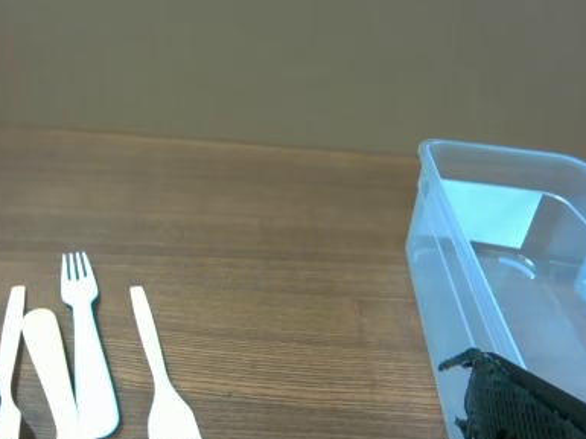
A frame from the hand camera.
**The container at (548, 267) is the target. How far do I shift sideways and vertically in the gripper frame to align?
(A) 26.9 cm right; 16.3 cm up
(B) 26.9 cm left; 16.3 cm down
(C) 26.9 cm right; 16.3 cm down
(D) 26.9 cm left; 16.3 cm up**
(C)

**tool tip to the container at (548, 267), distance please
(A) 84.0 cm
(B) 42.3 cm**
(B)

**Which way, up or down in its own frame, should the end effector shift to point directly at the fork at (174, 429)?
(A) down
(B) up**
(A)

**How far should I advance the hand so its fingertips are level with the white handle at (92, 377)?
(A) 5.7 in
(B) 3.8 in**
(A)

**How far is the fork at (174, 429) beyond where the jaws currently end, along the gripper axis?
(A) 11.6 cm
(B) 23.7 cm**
(A)

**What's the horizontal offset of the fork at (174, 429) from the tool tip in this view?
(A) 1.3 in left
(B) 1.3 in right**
(A)

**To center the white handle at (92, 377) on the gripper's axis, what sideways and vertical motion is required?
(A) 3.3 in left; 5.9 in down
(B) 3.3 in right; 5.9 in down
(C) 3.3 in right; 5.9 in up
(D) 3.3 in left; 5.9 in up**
(A)

